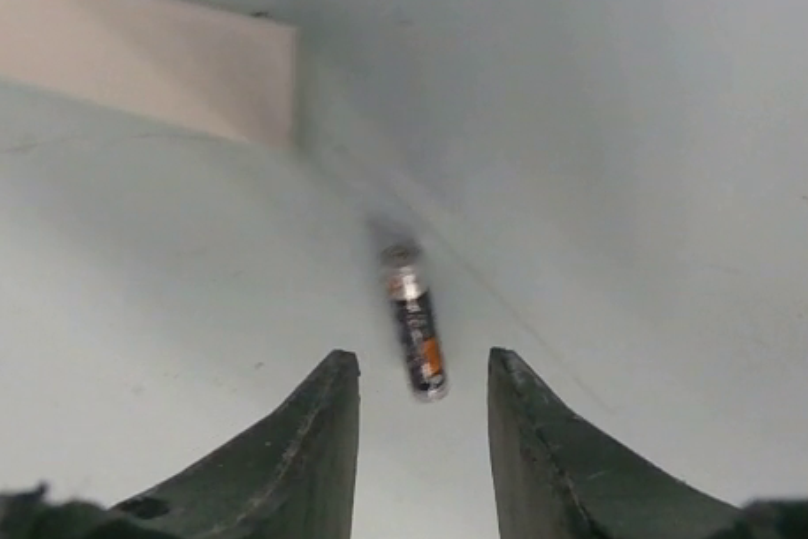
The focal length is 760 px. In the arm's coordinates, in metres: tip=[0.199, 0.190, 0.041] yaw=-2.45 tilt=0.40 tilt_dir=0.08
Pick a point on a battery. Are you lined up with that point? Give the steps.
Battery: pixel (407, 287)
Spot straight below the gripper: (471, 273)
Offset right in the picture ≈ -0.015 m
Offset up in the picture ≈ -0.007 m
Picture right, in the arm's axes = (cos(yaw), sin(yaw)) = (cos(-2.45), sin(-2.45)) = (-0.770, -0.638)
Picture up, in the arm's axes = (-sin(yaw), cos(yaw)) = (0.638, -0.770)
Move = offset right × picture right + offset up × picture up = -0.015 × (-0.770, -0.638) + (-0.007) × (0.638, -0.770) = (0.007, 0.015) m
Goal = tip + move = (0.199, 0.190) + (0.007, 0.015) = (0.206, 0.205) m
Length of the move = √(0.007² + 0.015²) = 0.017 m
Lined up (within 0.02 m)? 0.017 < 0.02, so yes
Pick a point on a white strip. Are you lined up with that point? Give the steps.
White strip: pixel (174, 60)
Spot straight below the gripper: (471, 273)
Offset right in the picture ≈ -0.066 m
Offset up in the picture ≈ 0.044 m
Picture right, in the arm's axes = (cos(yaw), sin(yaw)) = (cos(-2.45), sin(-2.45)) = (-0.770, -0.638)
Picture up, in the arm's axes = (-sin(yaw), cos(yaw)) = (0.638, -0.770)
Move = offset right × picture right + offset up × picture up = -0.066 × (-0.770, -0.638) + 0.044 × (0.638, -0.770) = (0.079, 0.008) m
Goal = tip + move = (0.199, 0.190) + (0.079, 0.008) = (0.278, 0.198) m
Length of the move = √(0.079² + 0.008²) = 0.079 m
Lined up (within 0.02 m)? 0.079 ≥ 0.02, so no
